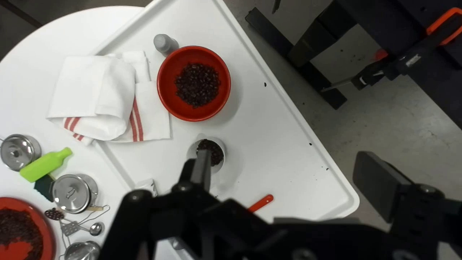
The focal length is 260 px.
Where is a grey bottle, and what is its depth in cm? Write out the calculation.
Location: (166, 43)
Edges: (156, 35), (172, 51)
Apparent size = sqrt((172 - 156)**2 + (51 - 35)**2) = 23 px
Physical size ~ 5.1 cm
Depth = focal length * physical size / apparent size = 260 * 5.1 / 23 = 57.7 cm
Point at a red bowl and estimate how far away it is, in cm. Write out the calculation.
Location: (166, 83)
Edges: (193, 46), (193, 121)
Apparent size = 121 - 46 = 75 px
Physical size ~ 17.0 cm
Depth = focal length * physical size / apparent size = 260 * 17.0 / 75 = 58.9 cm
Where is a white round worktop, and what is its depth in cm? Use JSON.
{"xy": [34, 68], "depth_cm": 67.6}
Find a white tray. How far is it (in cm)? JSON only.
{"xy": [274, 118], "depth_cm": 61.9}
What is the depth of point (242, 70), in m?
0.62
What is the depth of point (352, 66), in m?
1.31
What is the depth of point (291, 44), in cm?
133.1
